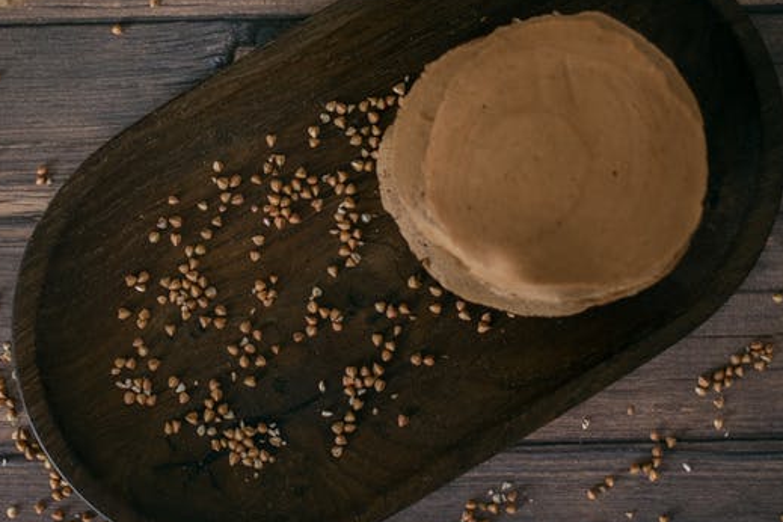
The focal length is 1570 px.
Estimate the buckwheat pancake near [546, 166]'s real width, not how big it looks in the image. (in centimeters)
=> Somewhere near 10.1 cm.
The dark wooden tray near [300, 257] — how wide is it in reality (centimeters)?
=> Maybe 15.7 cm.
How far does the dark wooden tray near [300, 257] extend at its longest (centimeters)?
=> It measures roughly 27.7 cm.
